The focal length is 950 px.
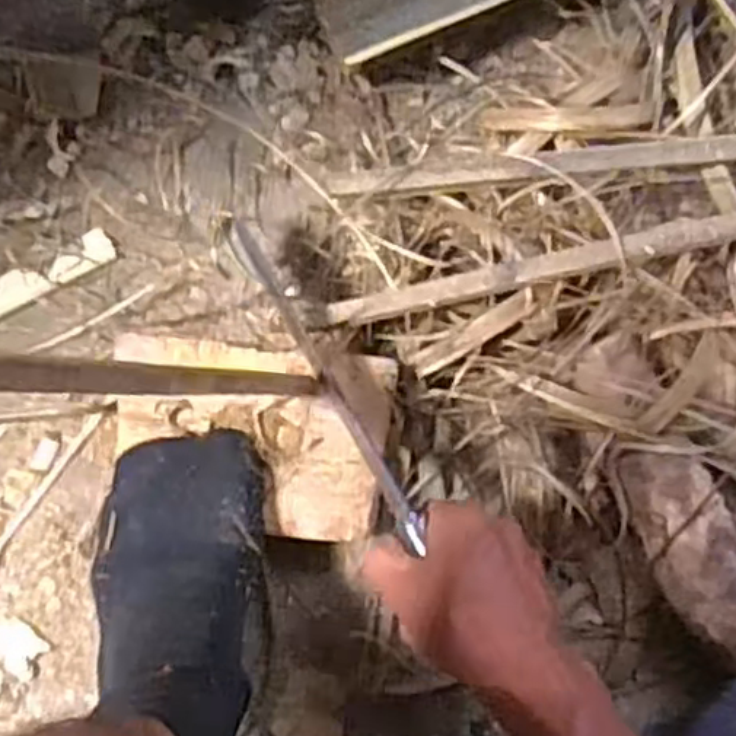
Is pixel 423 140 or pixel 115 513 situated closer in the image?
pixel 115 513

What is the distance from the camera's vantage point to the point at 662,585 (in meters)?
0.578

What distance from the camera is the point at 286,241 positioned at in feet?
2.040

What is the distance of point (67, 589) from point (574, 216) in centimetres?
40.1

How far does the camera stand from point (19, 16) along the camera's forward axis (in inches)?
24.03

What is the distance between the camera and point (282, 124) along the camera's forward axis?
62.2 cm

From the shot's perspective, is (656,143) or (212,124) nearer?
(656,143)

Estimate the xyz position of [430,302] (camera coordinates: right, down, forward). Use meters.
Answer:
(0.038, -0.040, 0.568)

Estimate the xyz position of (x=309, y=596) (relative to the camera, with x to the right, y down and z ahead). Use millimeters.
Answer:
(-37, 145, 608)

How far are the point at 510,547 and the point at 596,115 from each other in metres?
0.274

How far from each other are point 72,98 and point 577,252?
0.341 metres

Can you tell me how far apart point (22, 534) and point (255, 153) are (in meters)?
0.288

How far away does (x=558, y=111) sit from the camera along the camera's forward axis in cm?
58.7

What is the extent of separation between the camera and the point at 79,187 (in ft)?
2.043

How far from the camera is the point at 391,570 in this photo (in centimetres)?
51.3

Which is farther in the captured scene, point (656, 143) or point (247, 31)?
point (247, 31)

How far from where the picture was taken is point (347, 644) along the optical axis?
602mm

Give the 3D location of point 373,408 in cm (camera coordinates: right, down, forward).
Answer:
(0.4, 2.4, 57.3)

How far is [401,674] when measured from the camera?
0.594m

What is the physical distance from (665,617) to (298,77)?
42.2cm

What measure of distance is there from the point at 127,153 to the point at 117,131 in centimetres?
1.6
